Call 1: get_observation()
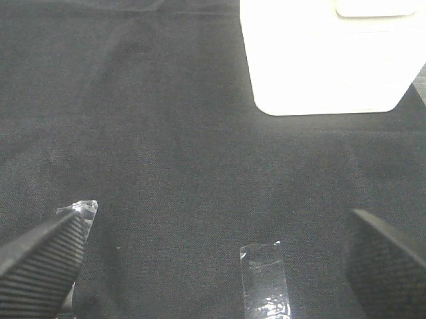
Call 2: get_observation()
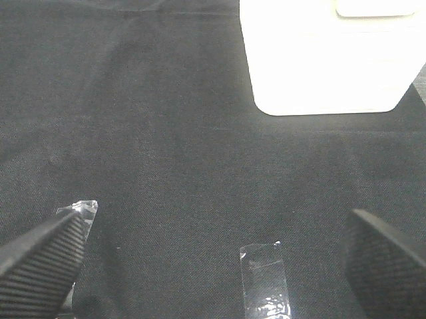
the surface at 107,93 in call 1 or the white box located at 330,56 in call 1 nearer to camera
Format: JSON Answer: {"estimate": "white box located at 330,56 in call 1"}
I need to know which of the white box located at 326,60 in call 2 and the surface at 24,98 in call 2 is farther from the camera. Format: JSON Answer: {"estimate": "surface at 24,98 in call 2"}
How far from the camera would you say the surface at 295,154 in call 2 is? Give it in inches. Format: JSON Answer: {"estimate_in": 17.3}
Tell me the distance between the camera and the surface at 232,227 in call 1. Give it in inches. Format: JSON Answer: {"estimate_in": 14.8}
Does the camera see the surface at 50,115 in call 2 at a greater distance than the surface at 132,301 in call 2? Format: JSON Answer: {"estimate": true}
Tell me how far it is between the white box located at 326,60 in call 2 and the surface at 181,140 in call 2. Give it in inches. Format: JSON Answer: {"estimate_in": 8.3}
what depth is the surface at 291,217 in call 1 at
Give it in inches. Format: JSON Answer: {"estimate_in": 15.1}
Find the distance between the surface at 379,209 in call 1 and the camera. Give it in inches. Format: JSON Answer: {"estimate_in": 15.3}
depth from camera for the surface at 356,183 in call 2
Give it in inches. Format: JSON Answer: {"estimate_in": 16.1}
